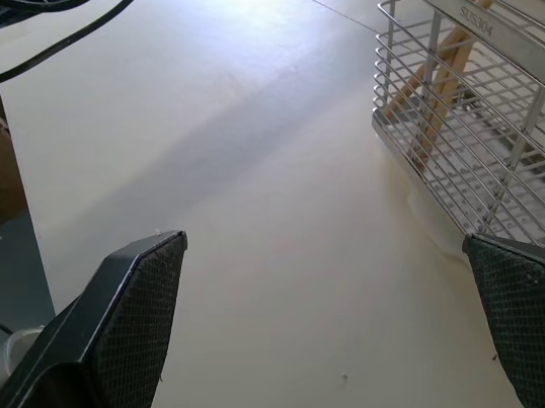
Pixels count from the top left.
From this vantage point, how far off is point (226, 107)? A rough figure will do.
16 inches
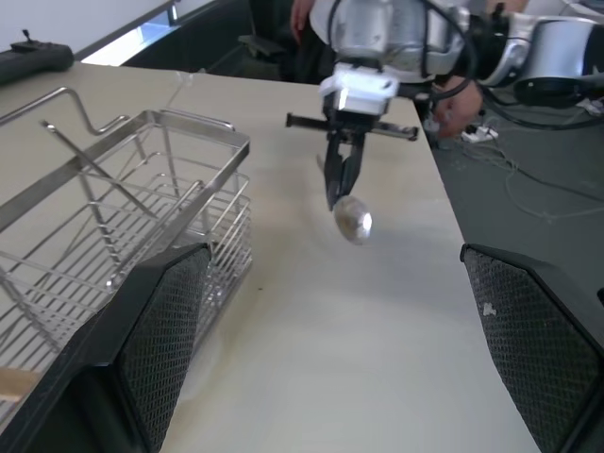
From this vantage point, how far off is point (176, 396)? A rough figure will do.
3 inches
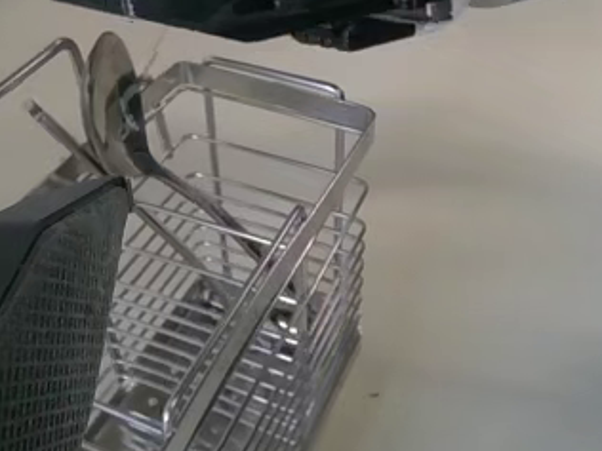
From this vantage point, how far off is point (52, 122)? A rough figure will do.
8 inches
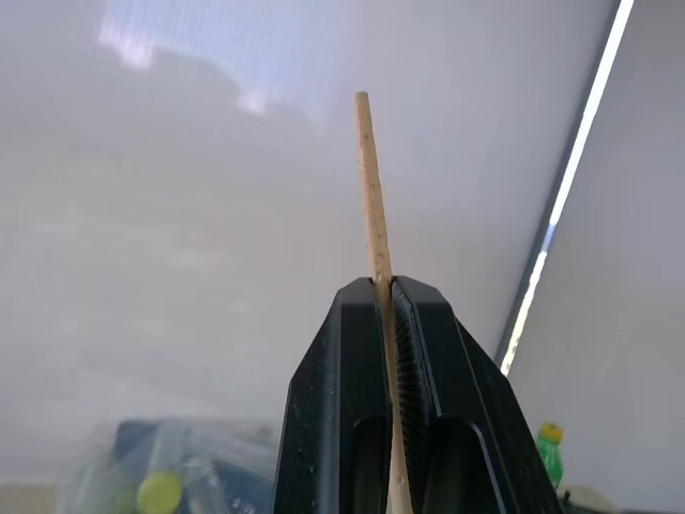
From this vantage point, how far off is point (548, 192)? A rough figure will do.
34 inches
